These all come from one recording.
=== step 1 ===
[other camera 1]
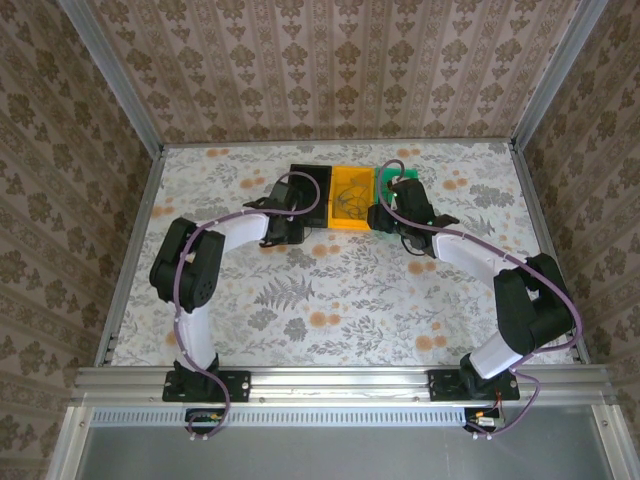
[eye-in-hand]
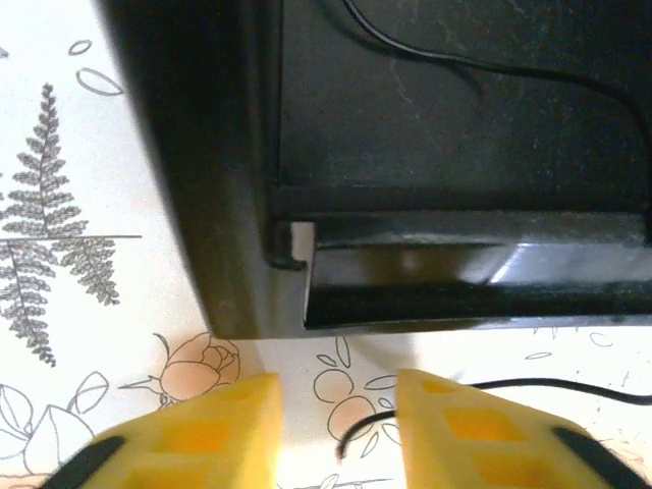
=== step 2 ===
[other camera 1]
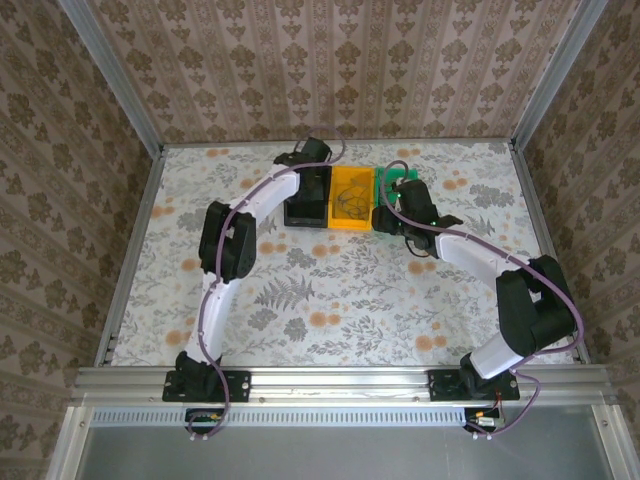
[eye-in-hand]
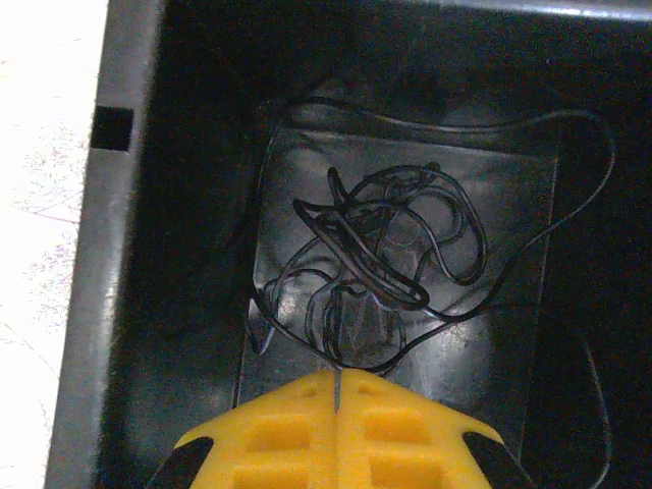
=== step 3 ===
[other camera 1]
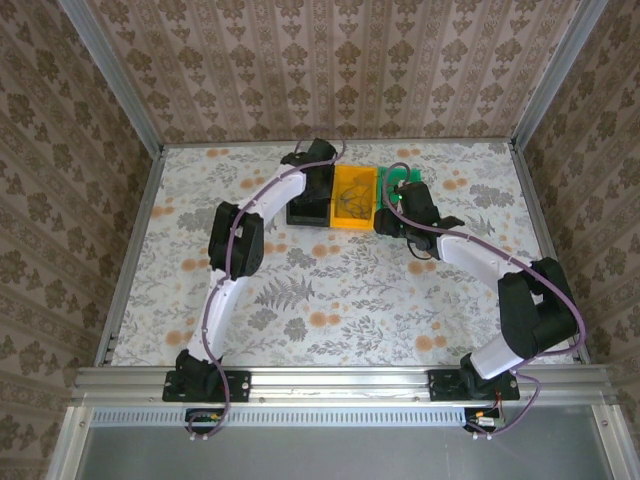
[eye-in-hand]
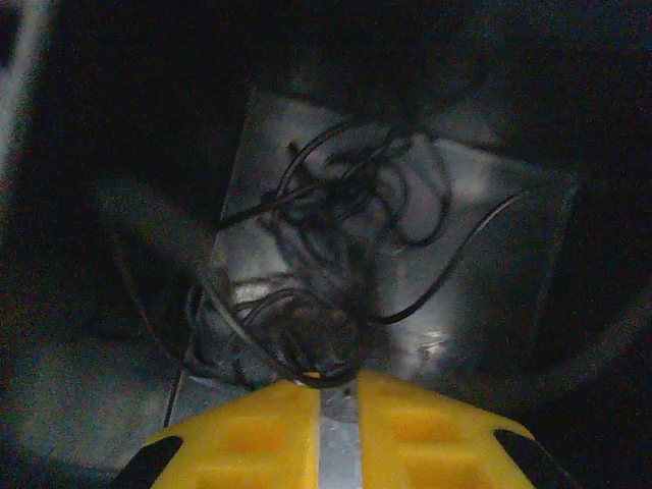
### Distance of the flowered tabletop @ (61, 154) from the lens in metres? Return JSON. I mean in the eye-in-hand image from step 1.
{"result_m": 0.086}

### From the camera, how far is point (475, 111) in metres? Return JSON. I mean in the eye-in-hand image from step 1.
{"result_m": 0.095}

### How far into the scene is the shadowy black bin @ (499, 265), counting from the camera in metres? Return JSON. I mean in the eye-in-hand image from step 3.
{"result_m": 0.115}

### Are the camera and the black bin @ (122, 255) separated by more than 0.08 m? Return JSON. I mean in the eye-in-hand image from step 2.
{"result": false}

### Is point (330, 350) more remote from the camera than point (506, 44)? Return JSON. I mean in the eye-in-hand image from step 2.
{"result": true}

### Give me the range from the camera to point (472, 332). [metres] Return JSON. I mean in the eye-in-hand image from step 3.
{"result_m": 0.115}

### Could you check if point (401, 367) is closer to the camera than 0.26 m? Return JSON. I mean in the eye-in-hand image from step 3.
{"result": true}

